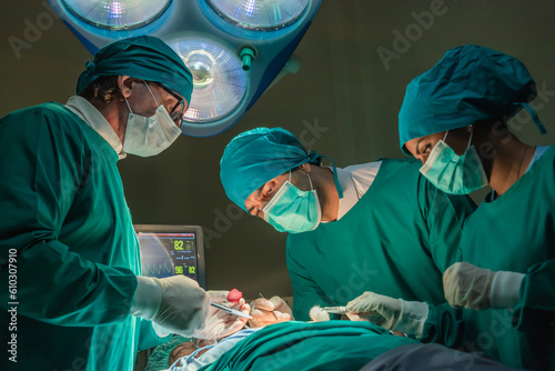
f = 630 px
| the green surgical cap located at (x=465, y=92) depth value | 135 cm |
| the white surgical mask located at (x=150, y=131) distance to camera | 142 cm |
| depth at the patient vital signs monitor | 200 cm |
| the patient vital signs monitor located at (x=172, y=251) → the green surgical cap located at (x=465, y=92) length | 107 cm |
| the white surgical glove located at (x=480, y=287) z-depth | 118 cm |
